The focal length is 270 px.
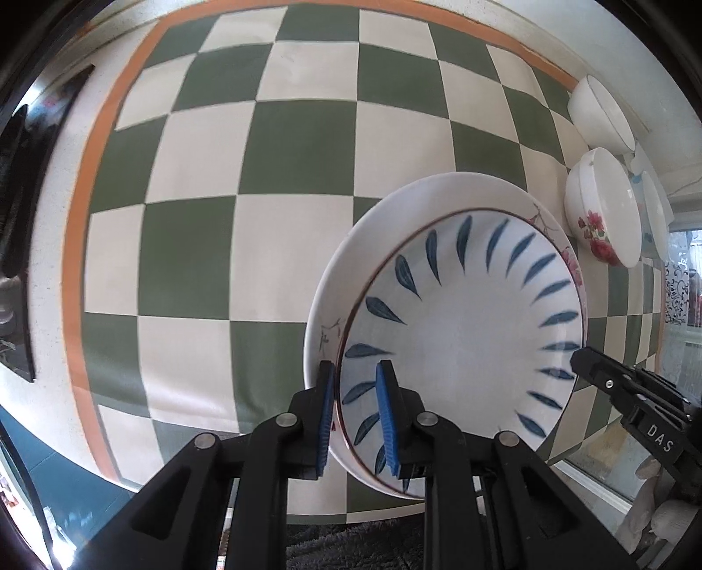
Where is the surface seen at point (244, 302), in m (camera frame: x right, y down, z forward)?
(-0.066, 0.002, 0.157)

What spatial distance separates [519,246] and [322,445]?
159 millimetres

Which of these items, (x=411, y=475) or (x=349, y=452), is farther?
(x=349, y=452)

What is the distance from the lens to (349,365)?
0.133 m

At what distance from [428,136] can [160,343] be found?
24.7 cm

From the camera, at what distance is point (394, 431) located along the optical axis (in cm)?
7.1

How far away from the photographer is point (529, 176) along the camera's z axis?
19.3 centimetres

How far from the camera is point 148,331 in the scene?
5.70 inches

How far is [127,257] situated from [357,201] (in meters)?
0.169

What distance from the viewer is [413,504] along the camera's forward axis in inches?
7.23

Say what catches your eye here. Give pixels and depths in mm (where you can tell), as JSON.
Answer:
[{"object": "red-flower bowl", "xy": [603, 210]}, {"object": "blue-leaf plate", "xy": [464, 333], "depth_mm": 160}, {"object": "larger pink-flower plate", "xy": [351, 272], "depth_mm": 126}, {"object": "plain white bowl", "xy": [599, 114]}]

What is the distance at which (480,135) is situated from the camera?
183mm

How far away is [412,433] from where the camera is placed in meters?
0.070

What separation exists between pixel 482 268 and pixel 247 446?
15.7cm

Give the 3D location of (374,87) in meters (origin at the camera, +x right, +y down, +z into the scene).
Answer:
(0.018, -0.171, 0.167)

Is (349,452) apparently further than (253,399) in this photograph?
No

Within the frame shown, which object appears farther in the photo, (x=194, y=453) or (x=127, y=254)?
(x=127, y=254)

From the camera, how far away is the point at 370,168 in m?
0.168
